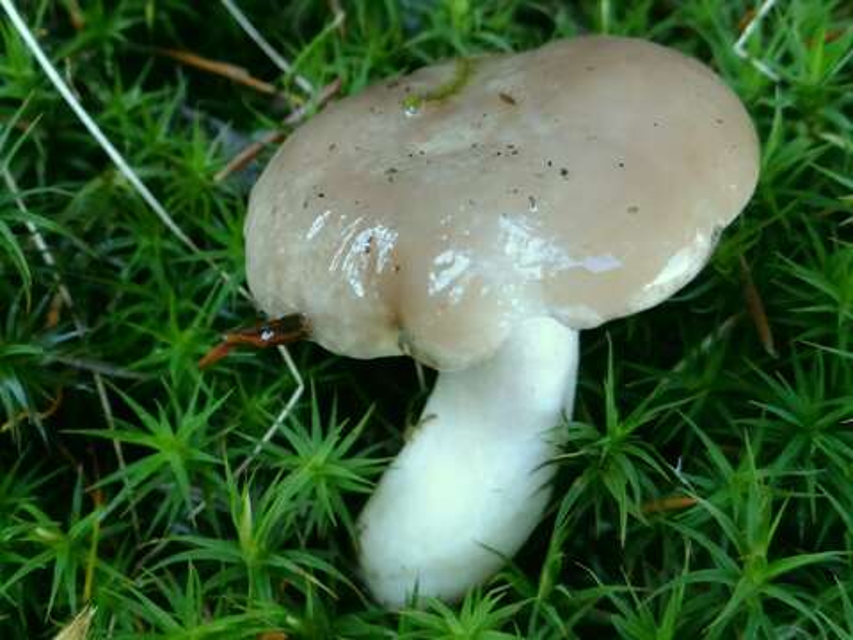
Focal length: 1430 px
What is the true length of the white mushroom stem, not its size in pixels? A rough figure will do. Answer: I make the white mushroom stem about 5 centimetres.
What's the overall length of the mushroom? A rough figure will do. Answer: It's 8 centimetres long.
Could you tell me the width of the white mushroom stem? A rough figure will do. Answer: Something like 2 centimetres.
